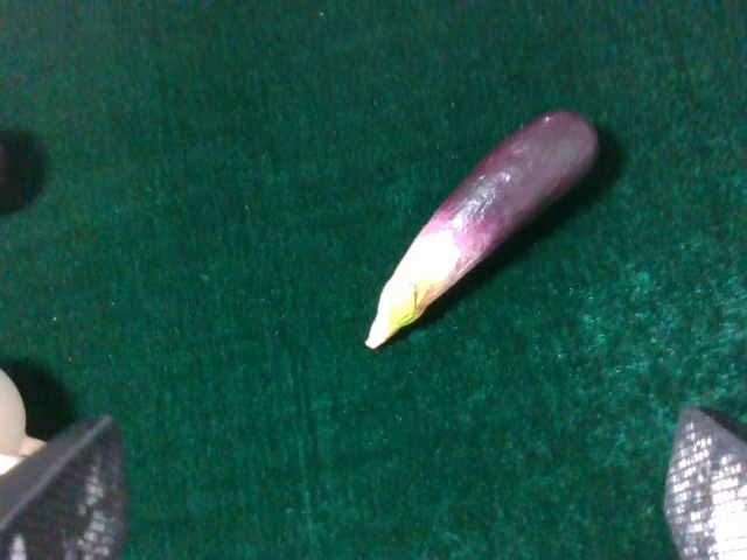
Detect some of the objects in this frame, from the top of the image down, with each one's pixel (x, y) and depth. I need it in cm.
- dark purple object: [537, 165], 38.4 cm
- purple eggplant: [531, 169], 38.3 cm
- white round object: [12, 407], 42.3 cm

